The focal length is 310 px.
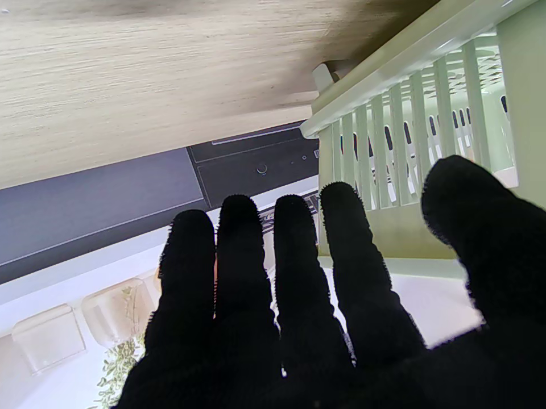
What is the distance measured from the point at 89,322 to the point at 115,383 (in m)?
0.09

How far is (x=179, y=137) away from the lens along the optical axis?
40.7 centimetres

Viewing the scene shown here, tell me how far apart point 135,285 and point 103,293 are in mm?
40

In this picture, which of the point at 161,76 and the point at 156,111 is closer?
the point at 161,76

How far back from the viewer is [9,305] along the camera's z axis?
16.43 inches

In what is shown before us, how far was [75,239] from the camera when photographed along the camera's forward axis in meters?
0.46

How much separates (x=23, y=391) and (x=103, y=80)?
396mm

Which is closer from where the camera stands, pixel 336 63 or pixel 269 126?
pixel 336 63

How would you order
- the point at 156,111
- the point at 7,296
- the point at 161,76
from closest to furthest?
the point at 161,76 < the point at 156,111 < the point at 7,296

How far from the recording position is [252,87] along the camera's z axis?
0.32 m

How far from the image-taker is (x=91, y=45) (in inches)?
7.44

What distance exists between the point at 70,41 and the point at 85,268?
0.35 meters

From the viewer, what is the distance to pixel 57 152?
33.8 centimetres

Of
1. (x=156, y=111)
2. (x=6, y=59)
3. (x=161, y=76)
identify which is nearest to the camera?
(x=6, y=59)

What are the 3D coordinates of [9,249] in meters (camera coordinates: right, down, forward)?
(-0.357, 0.061, 0.449)

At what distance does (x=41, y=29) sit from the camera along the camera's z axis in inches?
6.53

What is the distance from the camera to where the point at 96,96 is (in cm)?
24.8

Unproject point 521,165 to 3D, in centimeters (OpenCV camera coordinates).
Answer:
(12.9, -2.0, 15.0)

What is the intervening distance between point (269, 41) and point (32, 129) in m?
0.21

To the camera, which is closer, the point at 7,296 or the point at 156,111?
the point at 156,111

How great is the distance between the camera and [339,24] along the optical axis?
0.802 ft

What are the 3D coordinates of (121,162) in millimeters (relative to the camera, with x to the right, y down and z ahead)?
(-221, -63, 476)

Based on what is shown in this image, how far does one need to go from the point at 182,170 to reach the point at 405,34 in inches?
15.36
